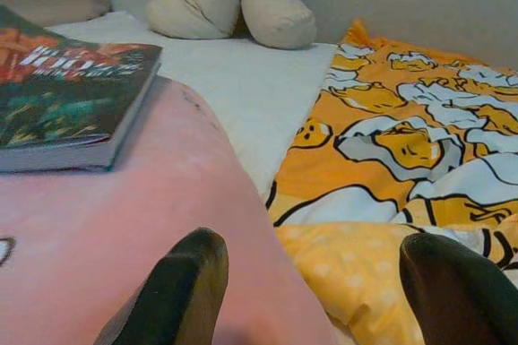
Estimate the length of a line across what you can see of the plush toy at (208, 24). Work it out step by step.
True size: about 45.2 cm
Opposite edges: (150, 24), (315, 24)
Size in the image = 315 - 150 = 165 px
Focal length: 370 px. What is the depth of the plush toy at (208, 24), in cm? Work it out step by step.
Distance = focal length * true size / size in the image = 370 * 45.2 / 165 = 101.4 cm
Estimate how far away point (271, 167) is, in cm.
44.6
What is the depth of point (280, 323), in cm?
18.3
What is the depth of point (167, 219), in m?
0.188
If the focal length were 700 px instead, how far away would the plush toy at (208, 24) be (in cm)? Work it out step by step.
Distance = focal length * true size / size in the image = 700 * 45.2 / 165 = 191.8 cm
